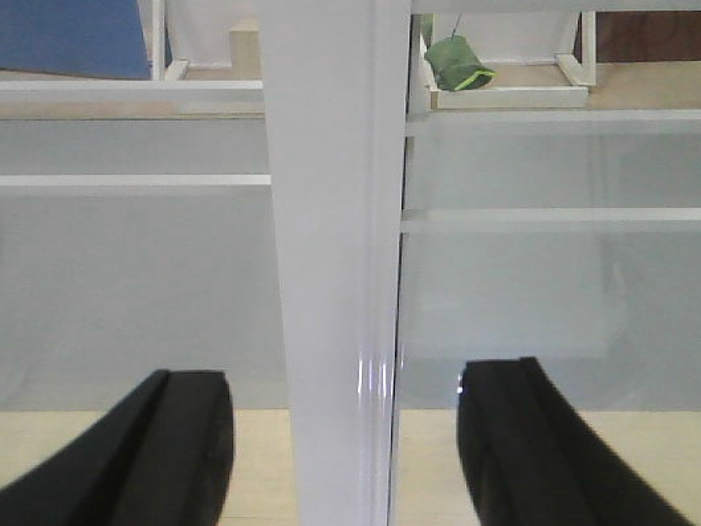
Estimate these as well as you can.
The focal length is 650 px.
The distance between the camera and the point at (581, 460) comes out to nine centimetres.
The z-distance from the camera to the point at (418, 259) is forty-three centimetres.
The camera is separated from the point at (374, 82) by thirty-four centimetres.
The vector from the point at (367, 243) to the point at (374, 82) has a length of ten centimetres.
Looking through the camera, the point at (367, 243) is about forty centimetres away.
